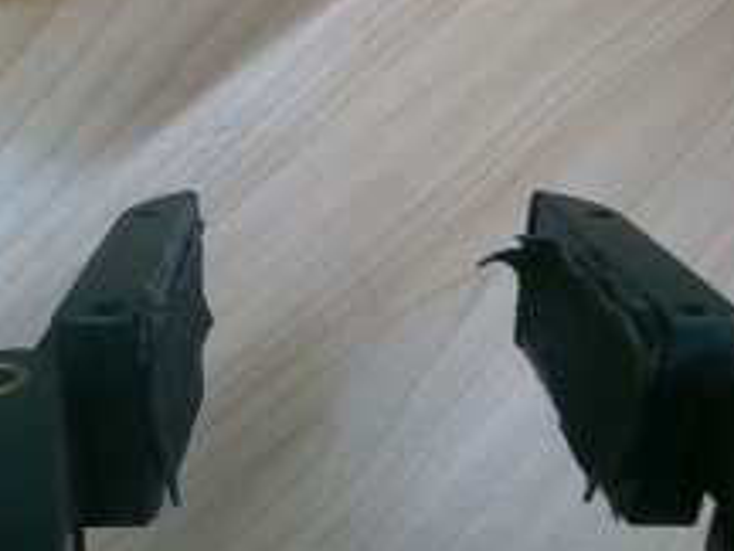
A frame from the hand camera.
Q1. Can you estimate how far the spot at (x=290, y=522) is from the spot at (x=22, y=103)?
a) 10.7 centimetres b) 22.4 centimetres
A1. a)

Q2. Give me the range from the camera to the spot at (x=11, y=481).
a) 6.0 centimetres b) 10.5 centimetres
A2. a)

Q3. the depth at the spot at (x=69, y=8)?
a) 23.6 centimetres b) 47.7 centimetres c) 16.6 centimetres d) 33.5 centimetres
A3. c)

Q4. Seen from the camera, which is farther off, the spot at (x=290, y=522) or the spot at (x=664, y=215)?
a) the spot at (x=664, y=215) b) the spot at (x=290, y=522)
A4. a)

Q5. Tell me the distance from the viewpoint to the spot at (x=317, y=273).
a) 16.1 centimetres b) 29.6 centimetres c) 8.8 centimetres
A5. a)

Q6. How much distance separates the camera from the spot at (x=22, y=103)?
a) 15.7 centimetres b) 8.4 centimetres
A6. a)

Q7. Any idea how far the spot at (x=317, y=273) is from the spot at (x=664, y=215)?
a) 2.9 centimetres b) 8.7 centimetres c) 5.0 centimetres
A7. b)

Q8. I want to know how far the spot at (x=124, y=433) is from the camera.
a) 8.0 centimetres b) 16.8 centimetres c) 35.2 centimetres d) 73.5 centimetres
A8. a)

